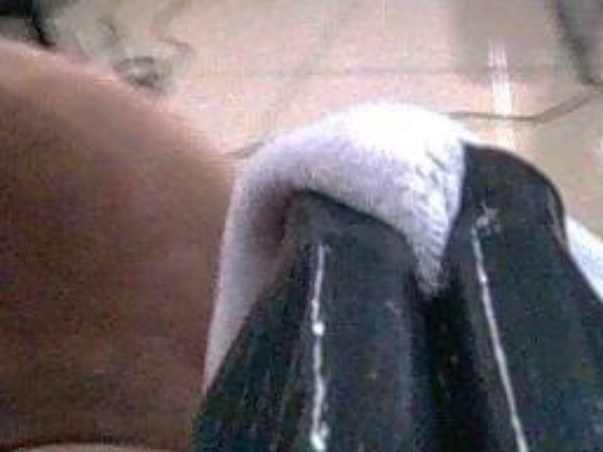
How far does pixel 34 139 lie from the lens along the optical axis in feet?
2.244

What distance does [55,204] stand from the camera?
67.9 cm

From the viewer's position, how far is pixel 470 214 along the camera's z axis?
0.079m

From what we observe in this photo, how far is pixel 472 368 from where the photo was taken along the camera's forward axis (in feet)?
0.220

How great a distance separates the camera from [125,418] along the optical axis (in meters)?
0.739

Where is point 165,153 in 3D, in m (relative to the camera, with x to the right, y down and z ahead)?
(-0.097, -0.053, 0.685)

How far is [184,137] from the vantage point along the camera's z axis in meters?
0.700

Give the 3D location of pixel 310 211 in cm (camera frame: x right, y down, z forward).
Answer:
(0.1, -0.1, 8.1)

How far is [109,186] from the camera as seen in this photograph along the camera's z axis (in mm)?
672

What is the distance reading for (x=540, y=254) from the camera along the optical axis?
75 mm

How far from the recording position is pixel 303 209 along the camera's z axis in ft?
0.270
